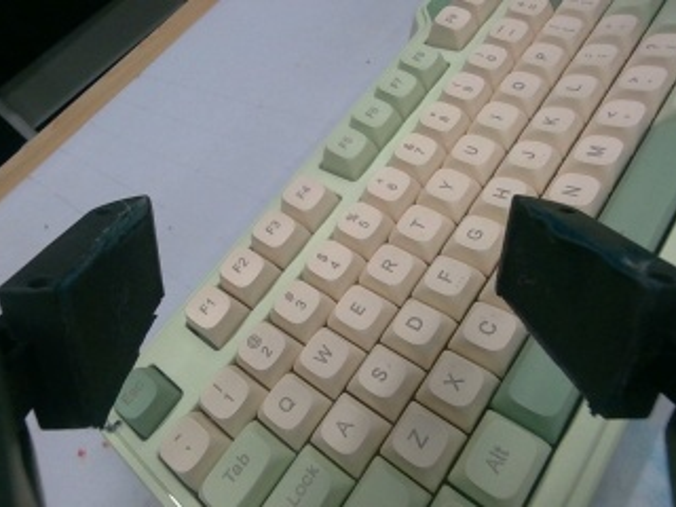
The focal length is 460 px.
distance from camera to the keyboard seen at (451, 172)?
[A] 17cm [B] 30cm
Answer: [A] 17cm
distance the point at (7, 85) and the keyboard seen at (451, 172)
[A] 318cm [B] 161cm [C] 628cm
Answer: [B] 161cm
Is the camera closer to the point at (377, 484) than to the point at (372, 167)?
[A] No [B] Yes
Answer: [B] Yes
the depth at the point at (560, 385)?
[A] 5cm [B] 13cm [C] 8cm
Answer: [B] 13cm
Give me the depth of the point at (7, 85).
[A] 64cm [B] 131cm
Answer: [B] 131cm
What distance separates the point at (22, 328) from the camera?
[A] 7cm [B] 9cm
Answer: [A] 7cm
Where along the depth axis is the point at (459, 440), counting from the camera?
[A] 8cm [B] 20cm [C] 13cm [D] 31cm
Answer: [C] 13cm
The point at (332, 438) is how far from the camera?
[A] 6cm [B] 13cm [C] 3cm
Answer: [B] 13cm
